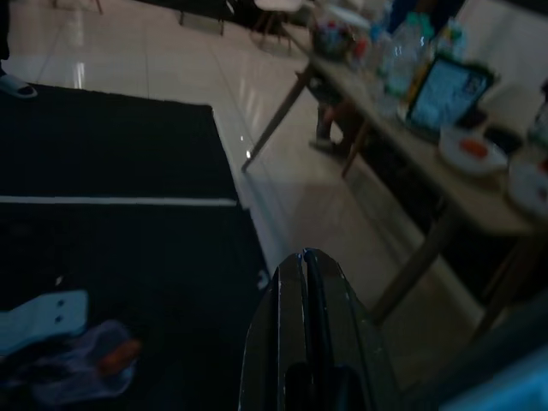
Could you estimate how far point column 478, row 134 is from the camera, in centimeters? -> 92.3 centimeters
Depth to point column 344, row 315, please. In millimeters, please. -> 78 millimeters
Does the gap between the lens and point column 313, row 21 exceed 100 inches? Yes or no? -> No
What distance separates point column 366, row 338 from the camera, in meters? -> 0.074 meters
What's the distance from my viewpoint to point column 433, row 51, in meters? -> 0.883 meters
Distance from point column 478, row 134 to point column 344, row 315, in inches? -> 40.1 inches
